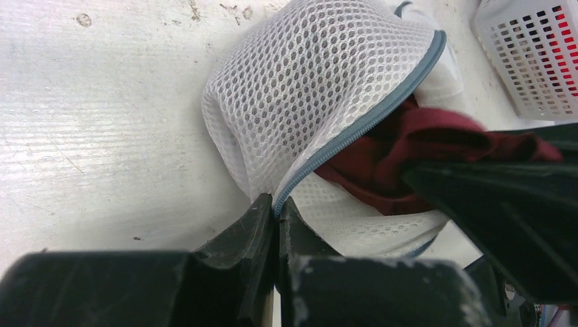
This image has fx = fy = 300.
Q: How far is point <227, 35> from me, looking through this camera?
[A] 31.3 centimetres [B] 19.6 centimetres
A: B
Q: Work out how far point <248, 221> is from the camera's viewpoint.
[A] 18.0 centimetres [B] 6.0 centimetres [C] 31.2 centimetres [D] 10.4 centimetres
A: D
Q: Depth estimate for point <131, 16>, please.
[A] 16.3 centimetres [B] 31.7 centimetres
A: A
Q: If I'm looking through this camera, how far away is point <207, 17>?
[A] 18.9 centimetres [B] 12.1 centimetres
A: A
